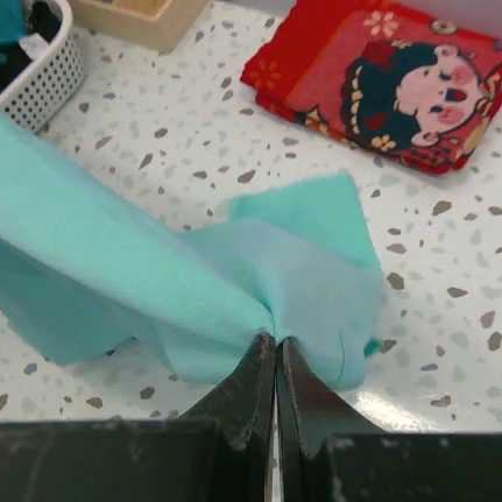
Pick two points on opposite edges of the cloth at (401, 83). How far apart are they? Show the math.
Real size ≈ 27.7 cm
Edges: (274, 37), (492, 116)
Apparent size = √((492 − 274)² + (116 − 37)²) = 232 px
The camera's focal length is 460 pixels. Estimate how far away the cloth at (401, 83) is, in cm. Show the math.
Depth = focal length × real size / apparent size = 460 × 27.7 / 232 = 54.9 cm
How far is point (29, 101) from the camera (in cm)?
57.3
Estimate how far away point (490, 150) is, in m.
0.523
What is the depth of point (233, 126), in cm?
58.3
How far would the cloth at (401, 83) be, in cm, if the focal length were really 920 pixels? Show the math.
Depth = focal length × real size / apparent size = 920 × 27.7 / 232 = 109.8 cm
